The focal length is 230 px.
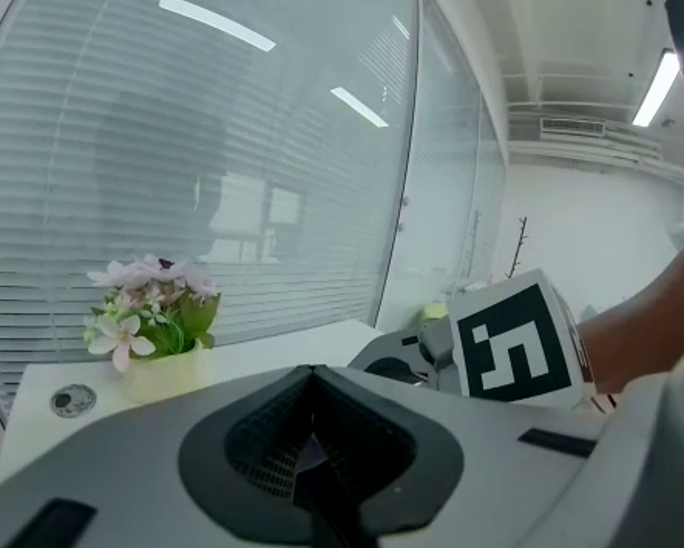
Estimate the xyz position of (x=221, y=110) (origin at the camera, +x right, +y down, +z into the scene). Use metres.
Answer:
(-0.208, -0.291, 0.322)

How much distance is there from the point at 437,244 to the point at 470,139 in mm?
807

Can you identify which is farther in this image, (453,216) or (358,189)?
(453,216)

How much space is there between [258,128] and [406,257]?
717 millimetres

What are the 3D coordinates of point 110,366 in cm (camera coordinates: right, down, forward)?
(-36.5, 16.3, 26.0)

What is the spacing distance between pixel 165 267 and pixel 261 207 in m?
0.23

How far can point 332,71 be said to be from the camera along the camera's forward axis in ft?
1.51

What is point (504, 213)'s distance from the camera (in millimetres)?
2630

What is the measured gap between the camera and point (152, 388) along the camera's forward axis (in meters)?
0.24

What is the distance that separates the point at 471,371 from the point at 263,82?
53.8cm

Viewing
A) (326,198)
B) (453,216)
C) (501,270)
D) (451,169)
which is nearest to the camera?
(326,198)

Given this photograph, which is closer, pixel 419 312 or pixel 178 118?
pixel 178 118

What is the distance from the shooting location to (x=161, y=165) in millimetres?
283

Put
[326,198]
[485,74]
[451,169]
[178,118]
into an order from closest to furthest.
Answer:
[178,118] < [326,198] < [451,169] < [485,74]

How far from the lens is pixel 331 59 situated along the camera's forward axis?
446 millimetres

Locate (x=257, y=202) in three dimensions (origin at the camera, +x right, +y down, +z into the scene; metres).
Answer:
(-0.168, -0.142, 0.432)

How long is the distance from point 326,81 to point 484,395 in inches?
25.31

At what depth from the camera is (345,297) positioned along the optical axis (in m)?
0.72

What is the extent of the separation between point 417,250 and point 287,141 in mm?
731

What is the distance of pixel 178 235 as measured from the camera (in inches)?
13.30

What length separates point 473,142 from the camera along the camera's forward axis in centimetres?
136.4

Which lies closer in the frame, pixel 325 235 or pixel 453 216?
pixel 325 235

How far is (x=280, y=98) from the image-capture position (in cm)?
39.3
